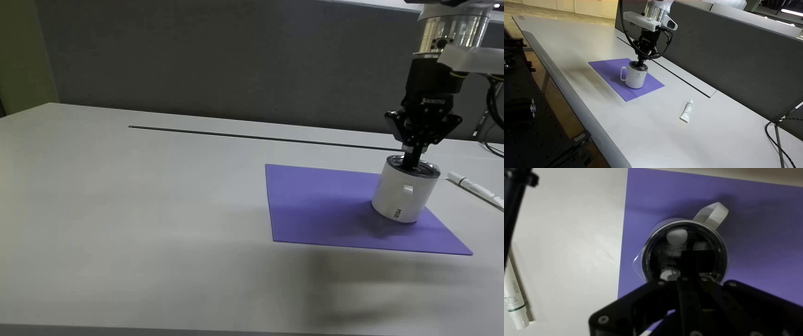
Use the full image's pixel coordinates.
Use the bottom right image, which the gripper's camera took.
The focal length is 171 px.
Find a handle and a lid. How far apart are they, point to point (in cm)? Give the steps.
Handle: at (717, 216), depth ≈ 17.3 cm
Lid: at (672, 245), depth ≈ 17.8 cm
Offset across the image ≈ 5.3 cm
Depth offset = 17.8 − 17.3 = 0.5 cm
Straight-line distance = √(offset across the image² + depth offset²) = √(5.3² + 0.5²) = 5.3 cm
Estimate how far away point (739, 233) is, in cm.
26.2
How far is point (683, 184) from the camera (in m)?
0.247
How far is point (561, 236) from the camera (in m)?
0.268
